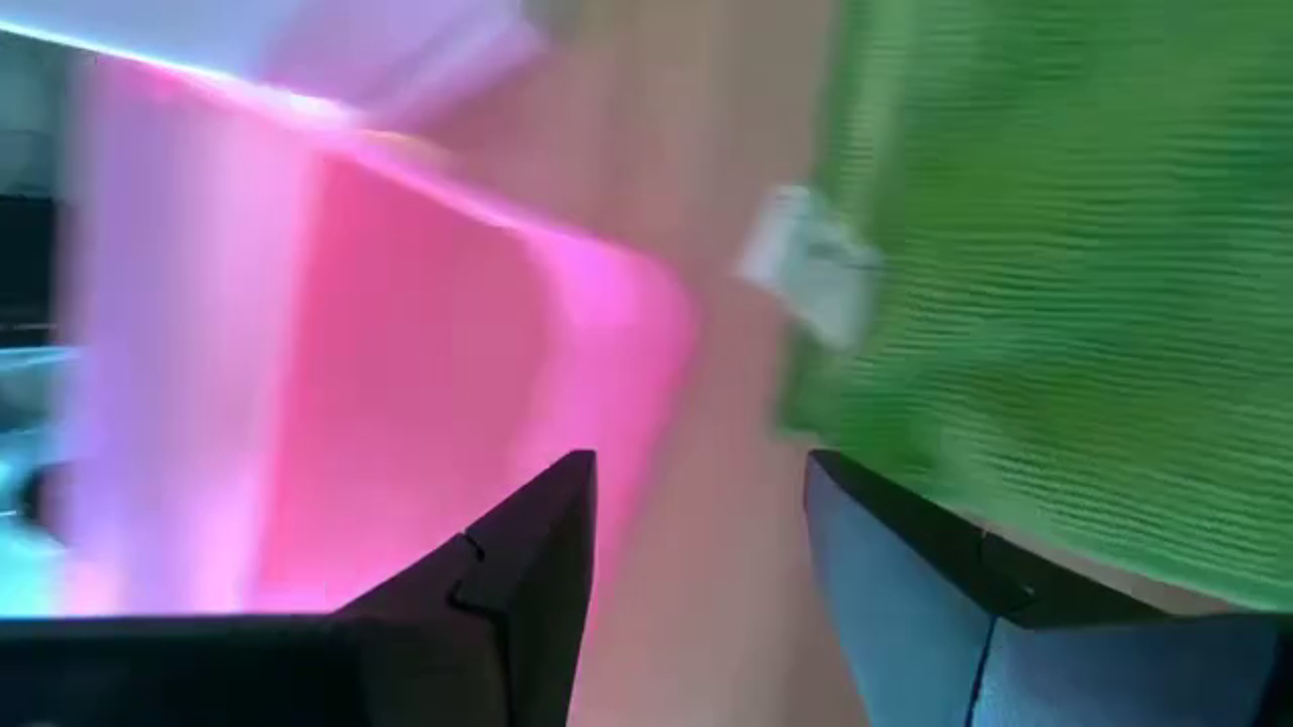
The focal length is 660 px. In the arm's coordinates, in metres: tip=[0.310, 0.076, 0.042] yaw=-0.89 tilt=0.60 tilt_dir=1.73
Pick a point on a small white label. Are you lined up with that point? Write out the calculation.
Small white label: at (811, 263)
Where the gripper would land if it went straight down: (814, 434)
Error right in the image ≈ 0.000 m
Error up in the image ≈ 0.041 m
Image right, in the arm's axes = (cos(yaw), sin(yaw)) = (cos(-0.89), sin(-0.89)) = (0.629, -0.777)
Image up, in the arm's axes = (-sin(yaw), cos(yaw)) = (0.777, 0.629)
Move = error right * image right + error up * image up = 0.000 * (0.629, -0.777) + 0.041 * (0.777, 0.629) = (0.032, 0.026) m
Target = tip + move = (0.310, 0.076) + (0.032, 0.026) = (0.342, 0.102) m
Distance to move = sqrt(0.032^2 + 0.026^2) = 0.041 m
Lined up (within 0.02 m)? 0.041 >= 0.02, so no
